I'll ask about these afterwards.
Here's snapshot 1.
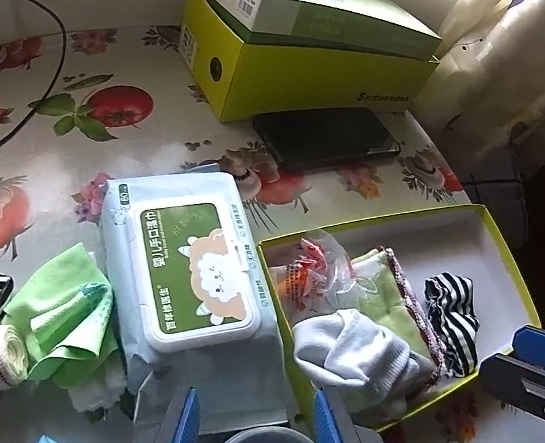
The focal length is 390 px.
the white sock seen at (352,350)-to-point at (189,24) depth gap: 162mm
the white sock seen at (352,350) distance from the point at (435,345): 78mm
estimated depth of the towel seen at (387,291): 279mm
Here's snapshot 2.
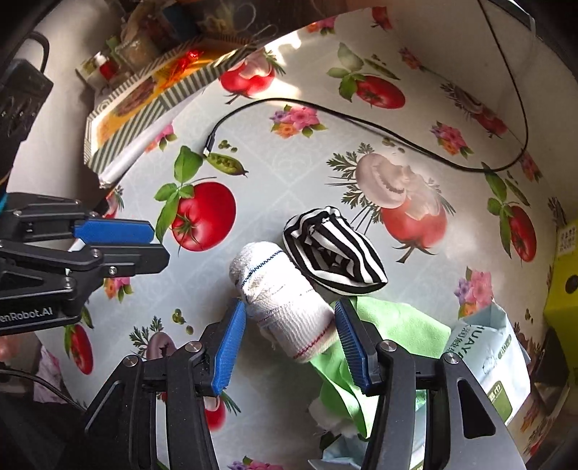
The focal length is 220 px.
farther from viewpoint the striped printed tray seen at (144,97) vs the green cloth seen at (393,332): the striped printed tray
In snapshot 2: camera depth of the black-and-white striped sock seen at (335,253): 141mm
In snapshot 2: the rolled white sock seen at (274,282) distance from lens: 121mm
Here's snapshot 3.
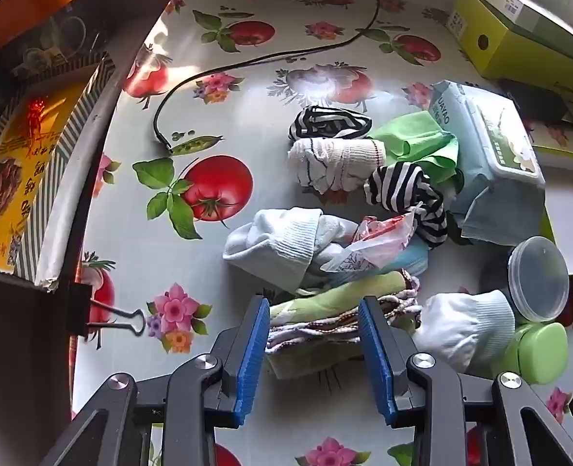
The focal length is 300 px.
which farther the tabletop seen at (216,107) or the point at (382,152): the tabletop seen at (216,107)
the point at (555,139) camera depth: 291mm
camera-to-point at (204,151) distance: 280mm
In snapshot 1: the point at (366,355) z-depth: 218mm
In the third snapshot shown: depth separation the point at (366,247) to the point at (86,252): 75mm
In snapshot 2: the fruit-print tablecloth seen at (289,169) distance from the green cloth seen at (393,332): 155mm
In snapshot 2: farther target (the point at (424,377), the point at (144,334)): the point at (144,334)
